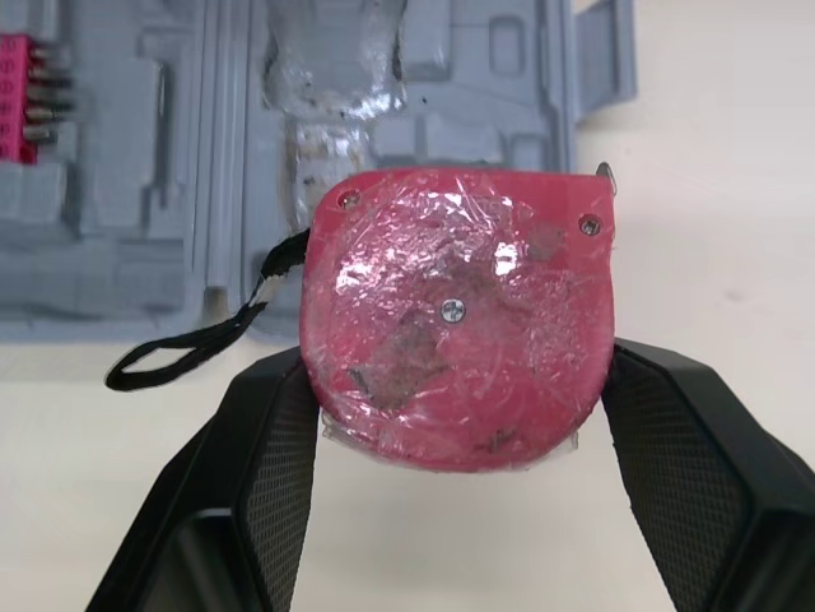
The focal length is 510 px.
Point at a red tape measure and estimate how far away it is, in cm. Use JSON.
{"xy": [459, 330], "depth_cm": 9.0}
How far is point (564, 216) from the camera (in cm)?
9.4
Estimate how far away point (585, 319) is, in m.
0.09
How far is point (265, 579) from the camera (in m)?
0.07
